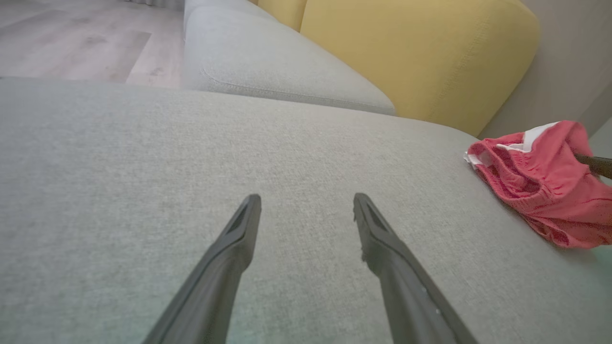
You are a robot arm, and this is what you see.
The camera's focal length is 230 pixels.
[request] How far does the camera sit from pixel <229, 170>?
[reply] Somewhere near 0.179 m.
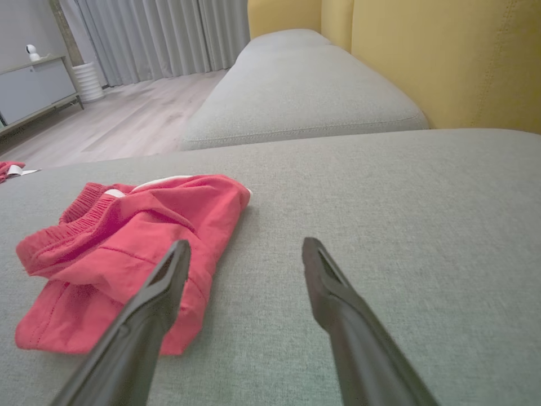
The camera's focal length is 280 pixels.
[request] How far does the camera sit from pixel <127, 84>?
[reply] Somewhere near 3.653 m.
